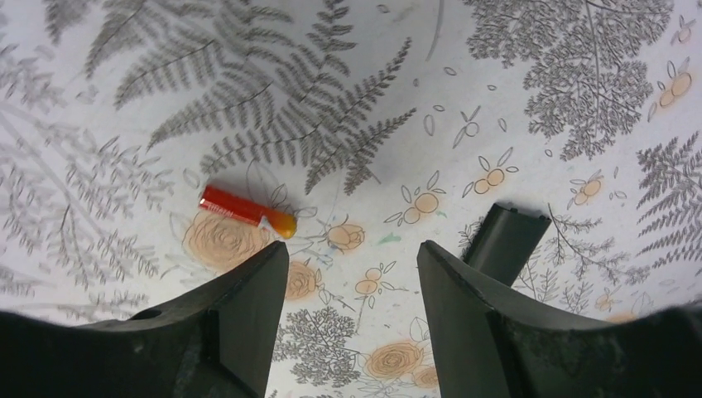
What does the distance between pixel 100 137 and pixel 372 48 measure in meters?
0.11

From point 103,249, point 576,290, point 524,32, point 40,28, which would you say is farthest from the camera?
point 576,290

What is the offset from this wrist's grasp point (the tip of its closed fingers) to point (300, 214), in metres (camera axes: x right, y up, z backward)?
(-0.025, 0.013, -0.022)

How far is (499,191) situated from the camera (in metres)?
0.18

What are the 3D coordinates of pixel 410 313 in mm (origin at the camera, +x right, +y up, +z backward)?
(35, -69, -223)

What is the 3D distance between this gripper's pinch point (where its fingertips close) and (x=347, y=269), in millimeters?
49

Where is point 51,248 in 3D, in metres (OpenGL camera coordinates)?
(-0.136, -0.020, -0.159)

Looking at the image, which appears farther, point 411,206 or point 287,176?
point 411,206

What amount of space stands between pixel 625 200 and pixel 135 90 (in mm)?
250

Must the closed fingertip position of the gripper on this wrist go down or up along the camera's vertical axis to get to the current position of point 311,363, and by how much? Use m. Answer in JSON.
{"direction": "down", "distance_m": 0.086}

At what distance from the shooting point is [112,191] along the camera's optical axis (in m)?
0.15

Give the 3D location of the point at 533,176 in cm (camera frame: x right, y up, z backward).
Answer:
(9.2, 1.4, -18.3)

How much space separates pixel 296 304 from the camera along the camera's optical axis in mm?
203

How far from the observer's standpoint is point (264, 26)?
127 mm

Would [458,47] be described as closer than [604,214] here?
Yes

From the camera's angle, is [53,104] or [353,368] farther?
[353,368]

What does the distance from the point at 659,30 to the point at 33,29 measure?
240 mm

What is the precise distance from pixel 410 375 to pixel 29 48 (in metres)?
0.27

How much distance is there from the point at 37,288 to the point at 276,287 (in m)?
0.13

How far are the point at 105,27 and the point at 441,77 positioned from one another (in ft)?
0.41

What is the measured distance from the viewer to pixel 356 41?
135 millimetres

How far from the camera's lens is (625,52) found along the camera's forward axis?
156 millimetres

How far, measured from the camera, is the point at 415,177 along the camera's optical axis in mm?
171

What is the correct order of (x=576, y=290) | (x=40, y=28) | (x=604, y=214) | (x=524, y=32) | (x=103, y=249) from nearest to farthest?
(x=40, y=28)
(x=524, y=32)
(x=103, y=249)
(x=604, y=214)
(x=576, y=290)

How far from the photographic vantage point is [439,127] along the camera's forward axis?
160 mm

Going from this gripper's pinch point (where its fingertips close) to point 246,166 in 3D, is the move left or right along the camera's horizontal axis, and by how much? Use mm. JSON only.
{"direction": "left", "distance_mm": 46}

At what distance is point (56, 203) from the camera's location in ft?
0.49
